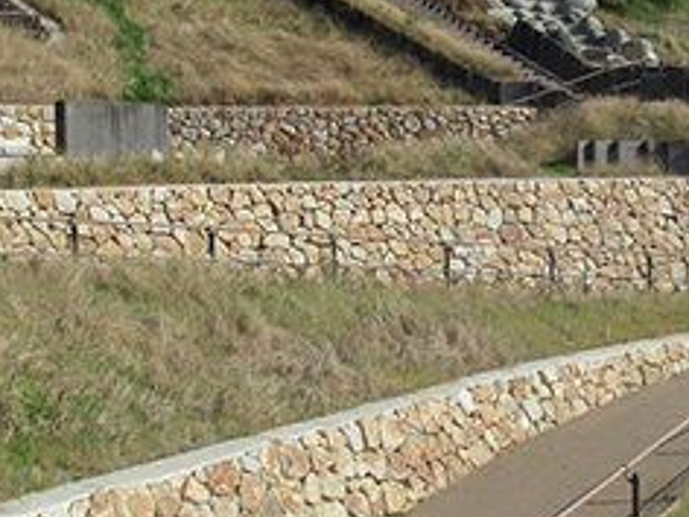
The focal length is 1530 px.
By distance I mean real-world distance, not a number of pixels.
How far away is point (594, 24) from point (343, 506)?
26438 millimetres

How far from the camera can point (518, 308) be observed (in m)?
19.1

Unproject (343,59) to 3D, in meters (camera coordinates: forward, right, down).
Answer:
(32.63, -0.02, -4.21)

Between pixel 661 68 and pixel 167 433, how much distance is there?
21456 millimetres

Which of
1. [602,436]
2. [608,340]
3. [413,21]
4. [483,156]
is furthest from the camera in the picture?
[413,21]

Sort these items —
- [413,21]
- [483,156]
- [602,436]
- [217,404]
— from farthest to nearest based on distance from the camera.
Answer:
1. [413,21]
2. [483,156]
3. [602,436]
4. [217,404]

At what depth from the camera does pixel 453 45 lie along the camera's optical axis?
109 ft

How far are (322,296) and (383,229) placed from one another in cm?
603

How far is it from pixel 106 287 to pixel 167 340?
1610 mm

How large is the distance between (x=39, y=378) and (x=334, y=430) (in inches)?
92.8

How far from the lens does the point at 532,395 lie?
51.9 feet

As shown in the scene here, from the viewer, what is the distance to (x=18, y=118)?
26.1m

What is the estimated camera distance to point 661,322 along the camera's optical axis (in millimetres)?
20371

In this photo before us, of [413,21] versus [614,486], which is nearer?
[614,486]

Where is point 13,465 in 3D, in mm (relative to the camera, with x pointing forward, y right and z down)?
(10557, -2218, 1395)

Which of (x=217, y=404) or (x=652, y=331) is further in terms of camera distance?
(x=652, y=331)

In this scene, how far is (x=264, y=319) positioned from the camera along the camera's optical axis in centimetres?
1518

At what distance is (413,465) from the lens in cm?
1348

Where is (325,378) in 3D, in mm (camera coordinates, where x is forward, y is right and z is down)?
(14143, -168, 1098)

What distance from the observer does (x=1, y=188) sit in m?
18.7

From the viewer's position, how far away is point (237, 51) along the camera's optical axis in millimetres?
32757

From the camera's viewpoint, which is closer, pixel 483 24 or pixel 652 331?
pixel 652 331

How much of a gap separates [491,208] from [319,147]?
249 inches
